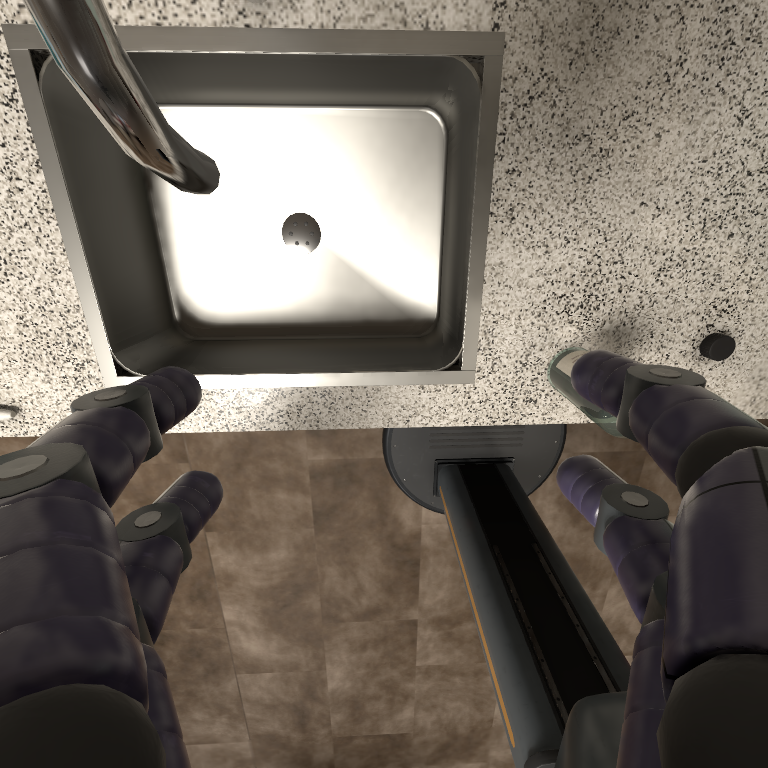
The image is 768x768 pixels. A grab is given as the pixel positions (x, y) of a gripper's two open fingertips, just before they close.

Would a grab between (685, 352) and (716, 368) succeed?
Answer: No

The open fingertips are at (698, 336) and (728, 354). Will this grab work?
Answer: Yes

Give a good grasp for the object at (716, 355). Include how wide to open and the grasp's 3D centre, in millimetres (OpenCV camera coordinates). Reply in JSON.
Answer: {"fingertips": [[700, 365], [726, 325]], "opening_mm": 54, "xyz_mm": [406, -47, 483]}

